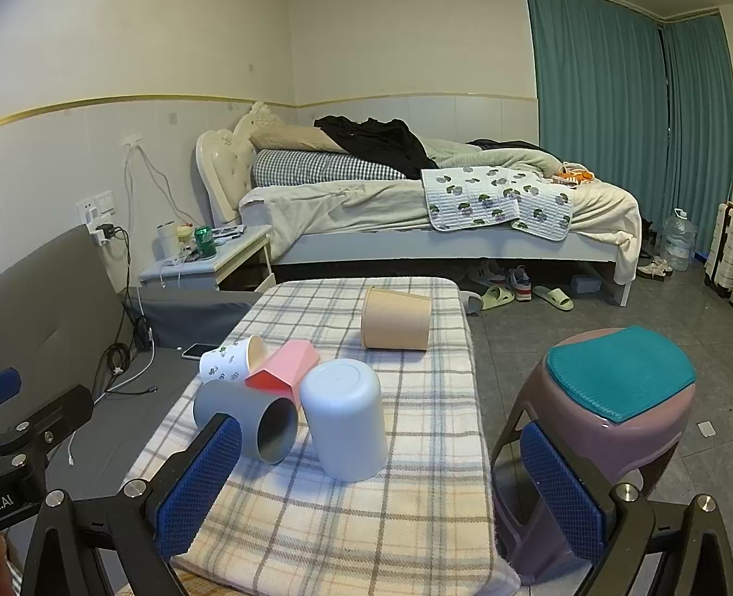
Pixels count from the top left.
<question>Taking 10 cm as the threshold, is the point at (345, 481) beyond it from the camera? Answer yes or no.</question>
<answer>yes</answer>
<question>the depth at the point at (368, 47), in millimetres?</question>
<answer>The camera is 2275 mm from the point at (368, 47).</answer>
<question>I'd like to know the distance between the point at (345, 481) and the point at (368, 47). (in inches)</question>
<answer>I'd say 120.3 in.</answer>
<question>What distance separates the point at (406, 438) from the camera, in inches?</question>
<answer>About 12.7 in.</answer>
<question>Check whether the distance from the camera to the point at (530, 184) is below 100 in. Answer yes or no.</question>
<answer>yes</answer>
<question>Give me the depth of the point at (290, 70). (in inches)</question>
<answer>I'd estimate 93.9 in.</answer>
